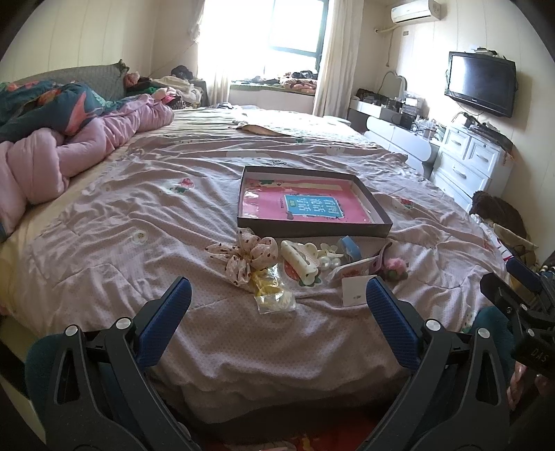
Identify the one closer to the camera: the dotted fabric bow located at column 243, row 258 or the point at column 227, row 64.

The dotted fabric bow located at column 243, row 258

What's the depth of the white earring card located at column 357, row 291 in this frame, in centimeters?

26.4 cm

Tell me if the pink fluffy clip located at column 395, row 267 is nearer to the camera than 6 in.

Nope

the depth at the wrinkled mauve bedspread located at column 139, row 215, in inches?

13.8 in

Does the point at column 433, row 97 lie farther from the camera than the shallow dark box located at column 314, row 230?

Yep

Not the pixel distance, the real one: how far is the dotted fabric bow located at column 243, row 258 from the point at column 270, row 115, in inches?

57.9 in

